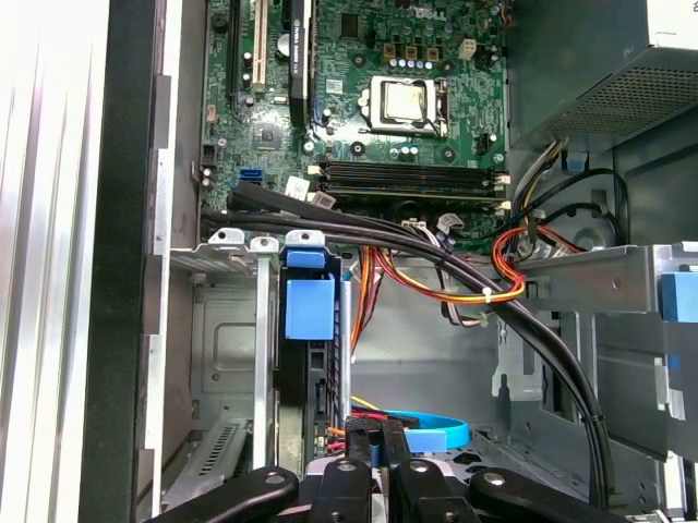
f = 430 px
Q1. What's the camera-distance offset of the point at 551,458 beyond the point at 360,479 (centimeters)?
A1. By about 18.5 centimeters.

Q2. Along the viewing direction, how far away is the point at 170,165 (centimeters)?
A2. Maybe 17.7 centimeters.

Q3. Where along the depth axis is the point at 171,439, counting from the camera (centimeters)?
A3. Approximately 25.7 centimeters.

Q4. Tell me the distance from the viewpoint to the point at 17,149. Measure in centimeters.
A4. The depth is 32.8 centimeters.

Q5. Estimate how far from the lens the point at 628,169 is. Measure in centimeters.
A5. About 36.5 centimeters from the camera.

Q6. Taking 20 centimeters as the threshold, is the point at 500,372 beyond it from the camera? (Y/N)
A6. Y.

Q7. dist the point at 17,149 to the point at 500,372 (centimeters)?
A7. 39.6 centimeters or so.

